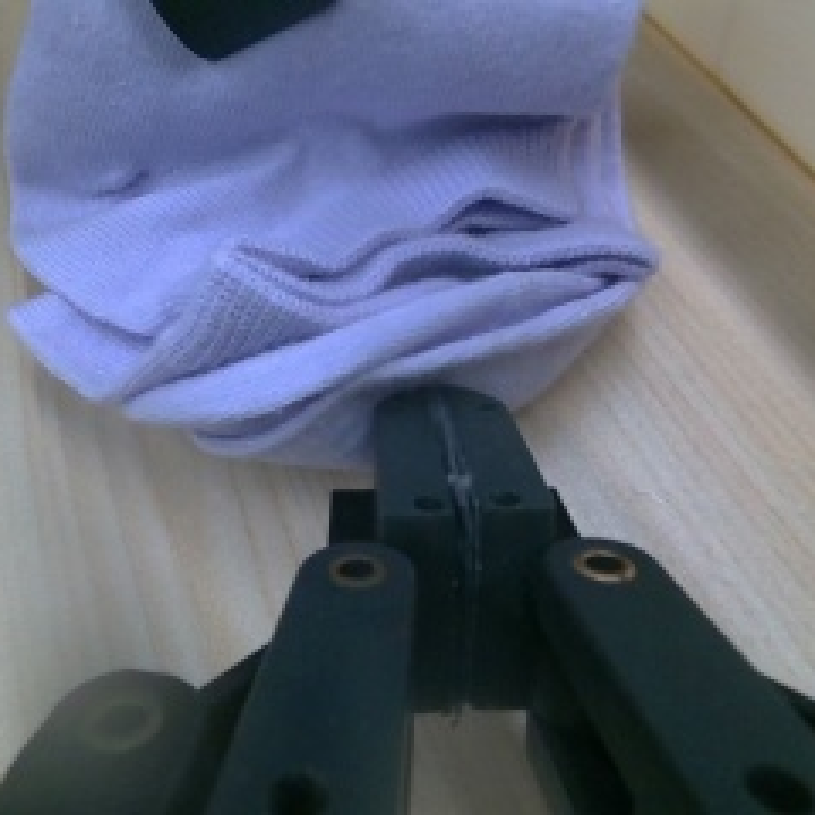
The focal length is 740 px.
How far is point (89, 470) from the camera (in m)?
0.12
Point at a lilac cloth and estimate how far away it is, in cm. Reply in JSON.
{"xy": [324, 229], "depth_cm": 9.6}
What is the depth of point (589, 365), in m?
0.12
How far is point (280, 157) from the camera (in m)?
0.10
